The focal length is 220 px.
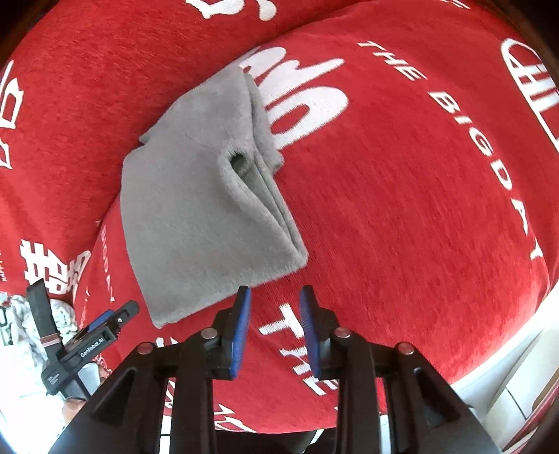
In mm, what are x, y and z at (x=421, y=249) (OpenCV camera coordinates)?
(117, 7, 143)

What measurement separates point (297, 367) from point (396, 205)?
0.566ft

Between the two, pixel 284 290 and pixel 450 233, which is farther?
pixel 284 290

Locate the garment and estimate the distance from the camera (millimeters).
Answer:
(202, 217), 192 millimeters

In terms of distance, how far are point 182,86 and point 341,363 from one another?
1.233 ft

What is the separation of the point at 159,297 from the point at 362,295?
21.5cm

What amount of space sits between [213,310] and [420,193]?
0.230 metres

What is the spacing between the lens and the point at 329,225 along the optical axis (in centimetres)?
17.7

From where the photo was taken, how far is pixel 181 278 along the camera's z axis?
0.205m

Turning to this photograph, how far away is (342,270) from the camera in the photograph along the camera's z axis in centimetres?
17.0

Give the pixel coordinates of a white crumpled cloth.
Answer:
(21,314)

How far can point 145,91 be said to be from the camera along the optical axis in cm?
22.2

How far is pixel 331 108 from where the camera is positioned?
181 mm

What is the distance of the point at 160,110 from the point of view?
0.274m

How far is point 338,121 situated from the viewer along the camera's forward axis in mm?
178

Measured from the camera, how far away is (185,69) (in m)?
0.223

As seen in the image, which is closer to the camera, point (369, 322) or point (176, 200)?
point (369, 322)

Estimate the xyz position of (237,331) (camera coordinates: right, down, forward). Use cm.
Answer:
(-1.5, 3.7, 8.2)
